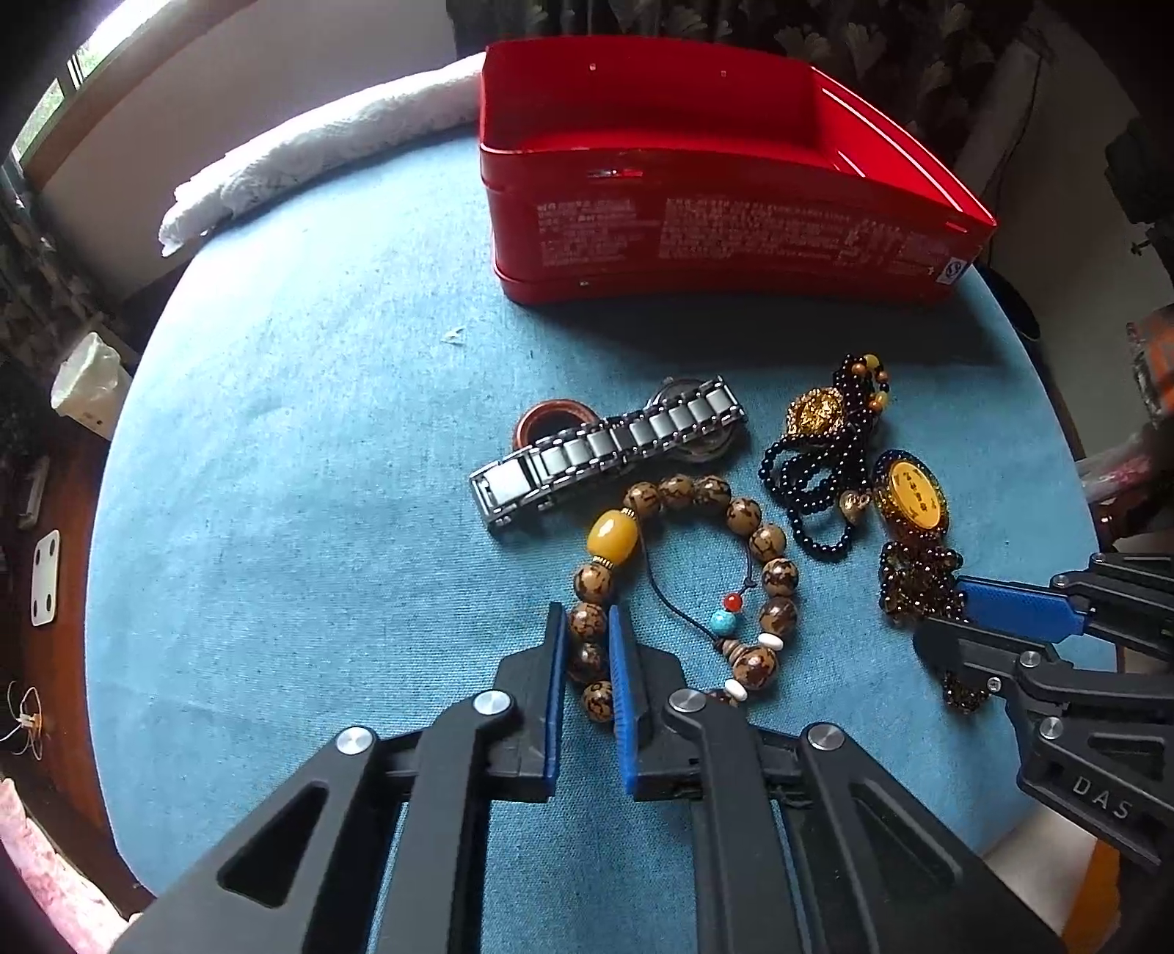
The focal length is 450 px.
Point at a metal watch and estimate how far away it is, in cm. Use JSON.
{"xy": [687, 415], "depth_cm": 13.9}
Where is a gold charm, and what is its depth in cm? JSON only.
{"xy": [817, 412], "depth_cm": 14.5}
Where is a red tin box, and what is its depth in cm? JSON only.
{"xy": [637, 164], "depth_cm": 11.1}
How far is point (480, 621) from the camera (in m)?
0.126
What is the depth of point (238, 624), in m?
0.121
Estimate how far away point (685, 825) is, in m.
0.103
